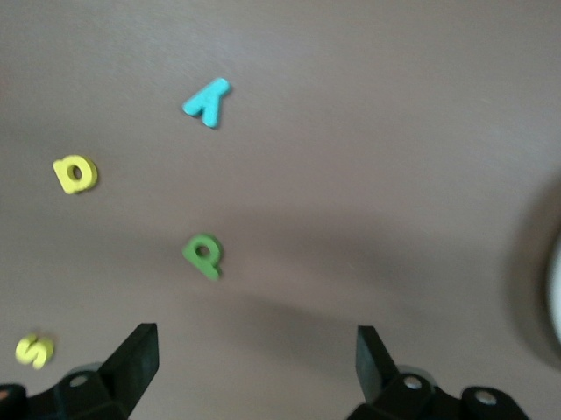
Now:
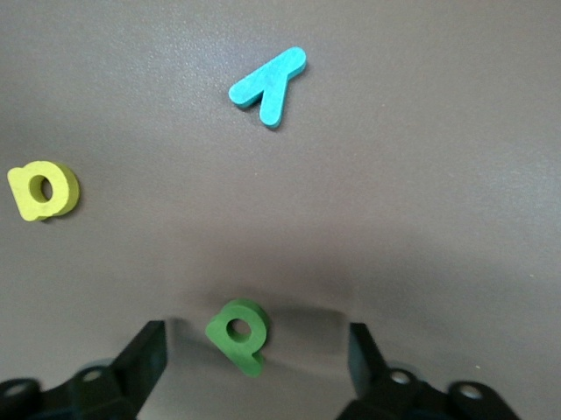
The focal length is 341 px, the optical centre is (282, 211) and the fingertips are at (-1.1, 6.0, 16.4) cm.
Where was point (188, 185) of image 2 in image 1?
[165, 166]
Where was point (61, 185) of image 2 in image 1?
[87, 170]
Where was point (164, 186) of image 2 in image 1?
[150, 167]
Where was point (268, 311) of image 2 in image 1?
[220, 240]
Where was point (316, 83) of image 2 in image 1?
[237, 99]
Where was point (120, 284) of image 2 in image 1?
[128, 230]
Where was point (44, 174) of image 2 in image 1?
[75, 164]
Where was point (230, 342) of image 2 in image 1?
[199, 260]
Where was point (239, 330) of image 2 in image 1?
[203, 252]
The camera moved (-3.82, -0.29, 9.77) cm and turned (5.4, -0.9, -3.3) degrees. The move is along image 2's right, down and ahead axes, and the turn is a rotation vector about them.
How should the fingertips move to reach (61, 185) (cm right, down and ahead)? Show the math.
In image 1: (87, 170)
Lens distortion: small
Corrected for the turn = (87, 170) rotated by (-5.4, 0.9, 3.3) degrees = (97, 192)
Disparity in x = 97 − 61 = 36 px
Pixels from centre = 97 − 282 = -185 px
Depth = (focal length × move right − pixels from centre × move ahead) ÷ disparity = (341 × (-3.82) − (-185) × 9.77) ÷ 36 = (-1302.62 − (-1807.45)) ÷ 36 = 504.83 ÷ 36 = 14.0 cm
Right of the camera = (x − centre x) × depth ÷ focal length = (61 − 282) × 14.0 ÷ 341 = -9.1 cm
Down from the camera = (y − centre y) × depth ÷ focal length = (185 − 211) × 14.0 ÷ 341 = -1.1 cm
From the fingertips = (right, down, depth) − fingertips = (-9.1, -1.1, 14.0) − (-1.1, 6.0, 16.4) = (-8.0, -7.1, -2.4) cm
Would closing now pinch that exact spot? no
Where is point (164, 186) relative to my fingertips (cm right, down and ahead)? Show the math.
In image 1: (150, 167)
Lens distortion: small
Corrected for the turn = (150, 167) rotated by (-5.4, 0.9, 3.3) degrees = (159, 192)
Disparity in y = 192 − 186 = 6 px, too small to triangulate
Depth by eye ≈ 15.2 cm
Right of the camera = (x − centre x) × depth ÷ focal length = (164 − 282) × 15.2 ÷ 341 = -5.3 cm
Down from the camera = (y − centre y) × depth ÷ focal length = (186 − 211) × 15.2 ÷ 341 = -1.1 cm
From the fingertips = (right, down, depth) − fingertips = (-5.3, -1.1, 15.2) − (-1.1, 6.0, 16.4) = (-4.2, -7.1, -1.2) cm
Would closing now pinch that exact spot? no
